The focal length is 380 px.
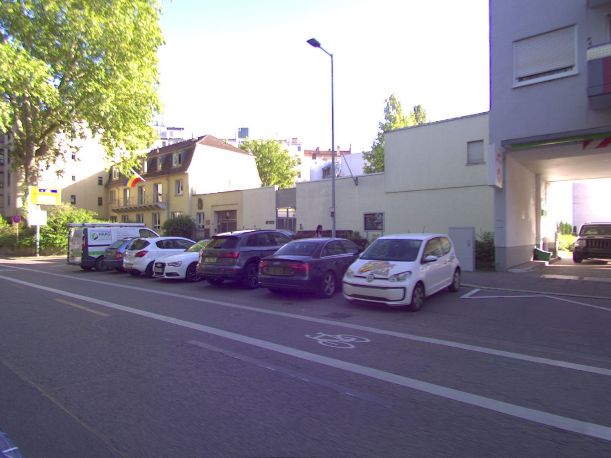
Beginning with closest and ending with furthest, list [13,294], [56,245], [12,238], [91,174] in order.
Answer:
[13,294]
[56,245]
[12,238]
[91,174]

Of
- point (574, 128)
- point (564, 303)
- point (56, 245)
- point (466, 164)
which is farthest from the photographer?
point (56, 245)

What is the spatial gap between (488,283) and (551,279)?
5.77 feet

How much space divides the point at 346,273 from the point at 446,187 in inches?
641

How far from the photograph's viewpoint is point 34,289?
34.9 feet

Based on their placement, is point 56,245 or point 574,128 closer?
point 574,128

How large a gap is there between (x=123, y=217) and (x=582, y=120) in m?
45.8

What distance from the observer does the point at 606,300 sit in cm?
830

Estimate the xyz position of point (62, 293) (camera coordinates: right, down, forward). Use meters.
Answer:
(-6.59, 1.70, 9.94)

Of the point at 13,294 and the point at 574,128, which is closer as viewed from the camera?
the point at 13,294

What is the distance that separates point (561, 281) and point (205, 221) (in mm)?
31308

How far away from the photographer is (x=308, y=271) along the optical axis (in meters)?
8.77

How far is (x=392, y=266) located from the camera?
7.83 m

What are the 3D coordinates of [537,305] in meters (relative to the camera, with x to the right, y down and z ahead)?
(4.68, 1.50, 8.05)

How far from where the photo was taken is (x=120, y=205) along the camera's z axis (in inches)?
1830

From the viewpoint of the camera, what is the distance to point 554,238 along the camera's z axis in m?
18.6

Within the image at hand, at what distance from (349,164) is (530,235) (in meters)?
49.4

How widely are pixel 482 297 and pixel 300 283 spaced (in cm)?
412

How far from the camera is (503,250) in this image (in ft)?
40.5

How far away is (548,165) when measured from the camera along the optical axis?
1462 cm

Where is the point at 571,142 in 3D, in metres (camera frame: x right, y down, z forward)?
(7.56, -2.41, 11.39)

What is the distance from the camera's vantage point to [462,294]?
30.4 ft

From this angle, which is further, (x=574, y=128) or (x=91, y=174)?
(x=91, y=174)
